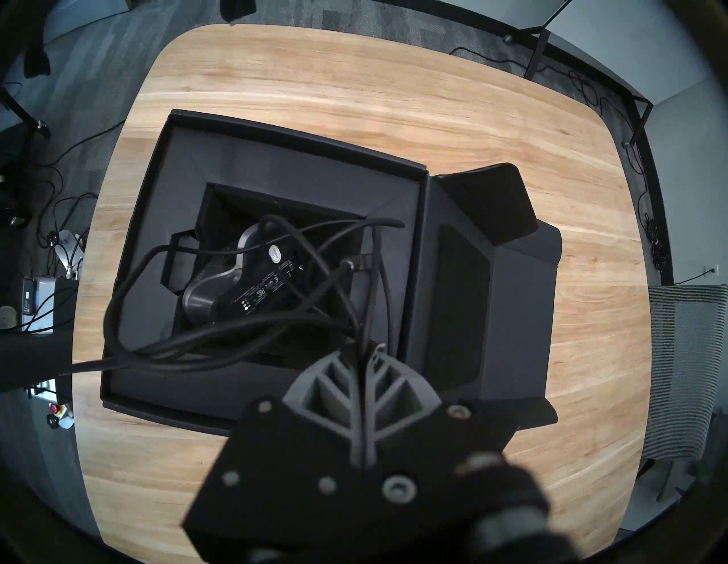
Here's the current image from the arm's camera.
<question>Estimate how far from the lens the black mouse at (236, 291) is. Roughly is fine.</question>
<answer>Somewhere near 195 mm.</answer>
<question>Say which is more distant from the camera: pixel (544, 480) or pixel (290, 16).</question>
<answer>Pixel (290, 16) lies farther out.</answer>
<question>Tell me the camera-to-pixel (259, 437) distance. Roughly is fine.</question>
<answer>Depth: 64 mm.</answer>
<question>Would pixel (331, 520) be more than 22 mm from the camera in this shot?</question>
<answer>Yep</answer>
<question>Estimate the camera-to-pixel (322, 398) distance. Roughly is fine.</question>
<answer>Around 88 mm.</answer>
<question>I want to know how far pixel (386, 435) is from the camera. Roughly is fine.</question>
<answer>That's 66 mm.</answer>
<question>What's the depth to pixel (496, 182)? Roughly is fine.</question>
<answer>224 mm, roughly.</answer>
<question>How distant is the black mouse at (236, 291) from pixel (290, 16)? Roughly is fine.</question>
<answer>Around 1669 mm.</answer>
